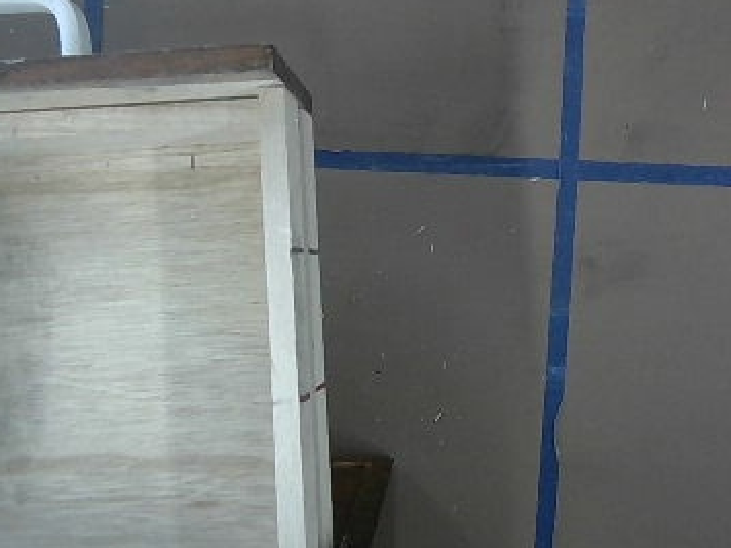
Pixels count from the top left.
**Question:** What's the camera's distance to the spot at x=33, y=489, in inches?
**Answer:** 15.2 inches

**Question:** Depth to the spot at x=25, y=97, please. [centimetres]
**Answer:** 33.1 centimetres

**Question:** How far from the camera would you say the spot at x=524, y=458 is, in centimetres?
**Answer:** 49.2 centimetres

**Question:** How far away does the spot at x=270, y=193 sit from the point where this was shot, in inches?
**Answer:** 13.0 inches

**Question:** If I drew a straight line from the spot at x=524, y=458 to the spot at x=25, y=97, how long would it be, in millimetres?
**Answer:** 298 millimetres

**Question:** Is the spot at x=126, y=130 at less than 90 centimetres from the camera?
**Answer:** Yes

